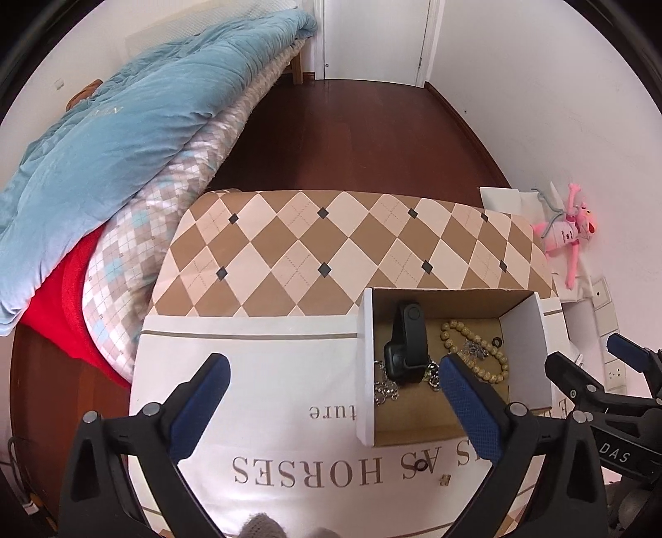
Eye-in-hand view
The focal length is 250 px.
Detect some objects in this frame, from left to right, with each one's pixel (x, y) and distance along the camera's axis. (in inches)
- plaid mattress: [124, 267]; 10.5 in
- silver chain bracelet: [384, 389]; 8.8 in
- black smartwatch: [406, 359]; 7.6 in
- white cardboard box: [519, 313]; 8.6 in

